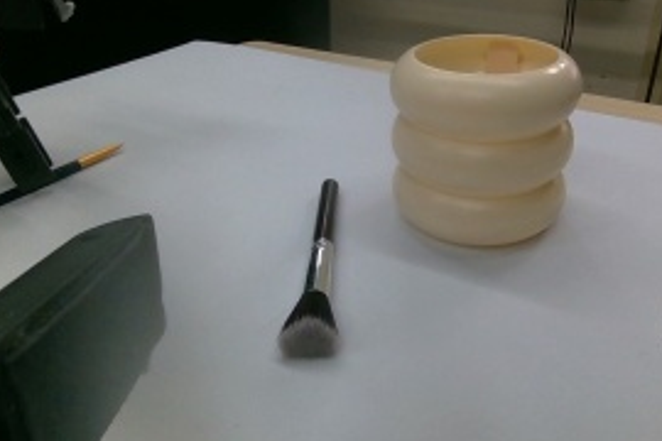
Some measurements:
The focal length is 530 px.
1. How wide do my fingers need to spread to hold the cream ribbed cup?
9.6 cm
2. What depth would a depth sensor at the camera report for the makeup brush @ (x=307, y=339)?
23.7 cm
